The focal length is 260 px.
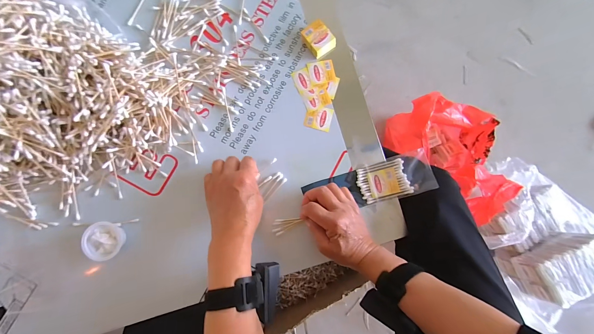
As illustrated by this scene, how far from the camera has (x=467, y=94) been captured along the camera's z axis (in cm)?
93.0

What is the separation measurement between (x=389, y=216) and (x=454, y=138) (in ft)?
1.972

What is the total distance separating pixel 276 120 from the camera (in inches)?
16.89

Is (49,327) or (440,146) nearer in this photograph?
(49,327)

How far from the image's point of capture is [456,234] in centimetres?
36.8

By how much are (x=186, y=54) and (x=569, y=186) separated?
1441 millimetres

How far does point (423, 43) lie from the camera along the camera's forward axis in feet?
3.050

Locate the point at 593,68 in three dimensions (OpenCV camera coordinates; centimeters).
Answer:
(107.3, -35.5, 93.5)

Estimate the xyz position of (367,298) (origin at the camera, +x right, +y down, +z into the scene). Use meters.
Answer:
(0.100, 0.187, 0.366)

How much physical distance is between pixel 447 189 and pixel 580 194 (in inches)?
42.56

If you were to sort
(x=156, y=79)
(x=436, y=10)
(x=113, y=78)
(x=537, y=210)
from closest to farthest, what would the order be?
(x=113, y=78) → (x=156, y=79) → (x=537, y=210) → (x=436, y=10)

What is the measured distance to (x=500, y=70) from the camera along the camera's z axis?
94.2cm

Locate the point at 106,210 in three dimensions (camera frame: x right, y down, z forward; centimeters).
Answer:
(-29.6, 6.7, 40.0)

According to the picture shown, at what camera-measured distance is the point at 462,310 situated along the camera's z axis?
26.2 centimetres

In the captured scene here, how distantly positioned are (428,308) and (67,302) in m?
0.495

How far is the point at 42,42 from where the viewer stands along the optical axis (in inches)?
13.29

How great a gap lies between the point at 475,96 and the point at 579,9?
564mm

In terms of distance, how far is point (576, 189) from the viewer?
101.4 centimetres

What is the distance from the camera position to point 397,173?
1.346 feet

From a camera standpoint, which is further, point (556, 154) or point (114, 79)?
point (556, 154)

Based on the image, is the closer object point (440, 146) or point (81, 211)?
point (81, 211)

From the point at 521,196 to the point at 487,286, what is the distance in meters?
0.507

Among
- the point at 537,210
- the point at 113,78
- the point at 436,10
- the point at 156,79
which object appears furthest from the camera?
the point at 436,10
